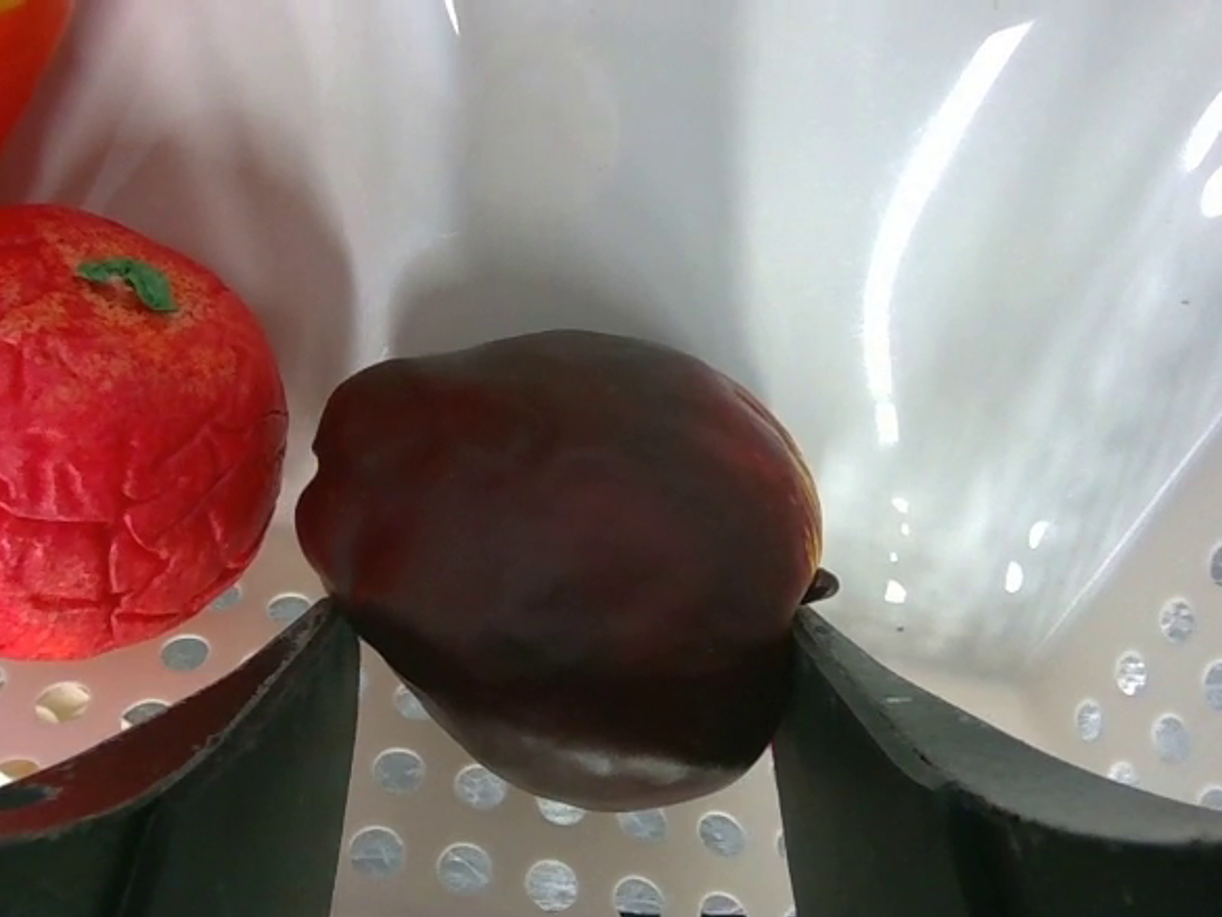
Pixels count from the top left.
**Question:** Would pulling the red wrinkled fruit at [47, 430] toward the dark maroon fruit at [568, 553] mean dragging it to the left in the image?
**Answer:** no

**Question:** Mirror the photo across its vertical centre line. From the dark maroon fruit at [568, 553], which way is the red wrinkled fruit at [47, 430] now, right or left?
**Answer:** right

